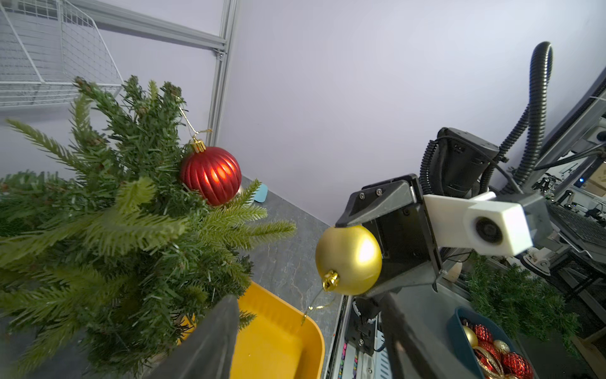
Operator: to point at the ribbed red ornament located at [210, 175] how must the gripper move in left right and up down
I need it in m. Round it.
Robot: 0.09 metres left and 0.01 metres up, then it's aligned.
Operator: If we only count the gripper's forward direction, how far is the ribbed red ornament located at [210, 175] from the fingertips? I need it in m. Round it.
Robot: Around 0.12 metres forward.
Operator: State whether the matte gold ornament located at [348, 259] appears left or right of the gripper.
Robot: I'm going with right.
Operator: how much further forward from the gripper tips to the matte gold ornament located at [348, 259]
I need it in m. Round it.
Robot: Looks like 0.05 metres.
